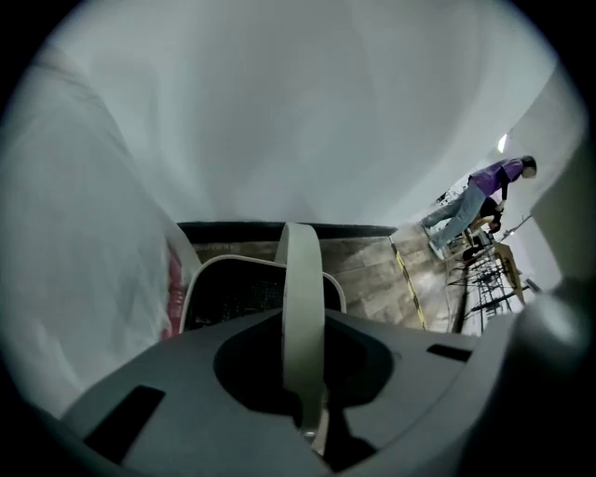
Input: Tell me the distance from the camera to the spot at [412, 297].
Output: 657 millimetres.
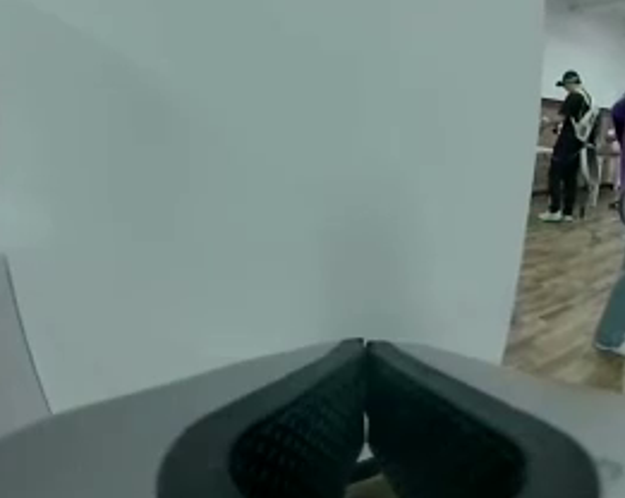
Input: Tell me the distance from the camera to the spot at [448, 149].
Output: 760 millimetres.
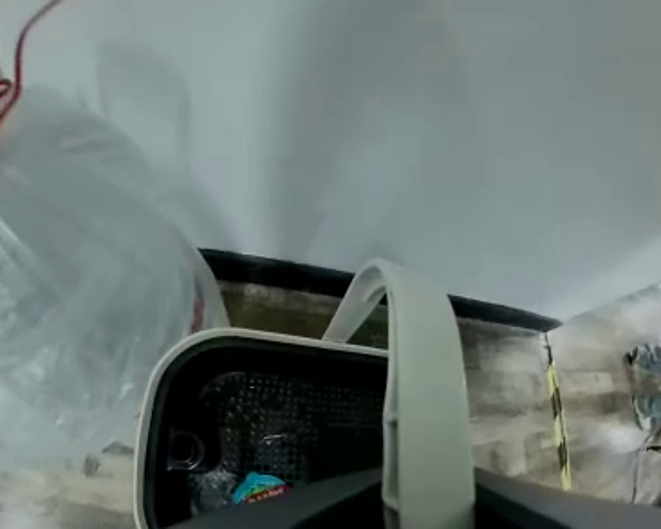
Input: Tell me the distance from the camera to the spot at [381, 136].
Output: 287 millimetres.
